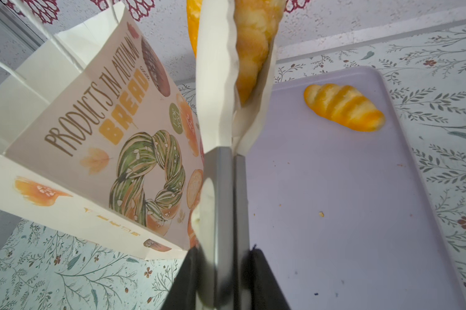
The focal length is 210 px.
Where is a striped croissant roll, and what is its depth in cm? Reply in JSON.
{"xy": [338, 103], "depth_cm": 32.7}
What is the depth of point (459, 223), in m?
0.229
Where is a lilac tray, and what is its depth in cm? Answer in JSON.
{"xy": [361, 265], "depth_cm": 23.9}
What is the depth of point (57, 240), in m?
0.457
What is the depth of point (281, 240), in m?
0.285
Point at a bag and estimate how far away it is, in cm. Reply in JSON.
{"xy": [90, 163], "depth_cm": 16.7}
